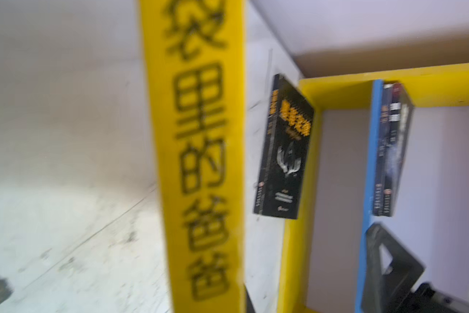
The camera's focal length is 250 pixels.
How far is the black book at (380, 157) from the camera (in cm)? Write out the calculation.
Actual size ≈ 20.4 cm
Edges: (376, 215), (387, 84)
Size in the image = √((387 − 376)² + (215 − 84)²) = 131 px
Distance = focal length × actual size ÷ size in the image = 250 × 20.4 ÷ 131 = 38.9 cm
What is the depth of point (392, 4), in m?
0.34
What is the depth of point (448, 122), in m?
0.51
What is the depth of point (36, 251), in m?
0.14
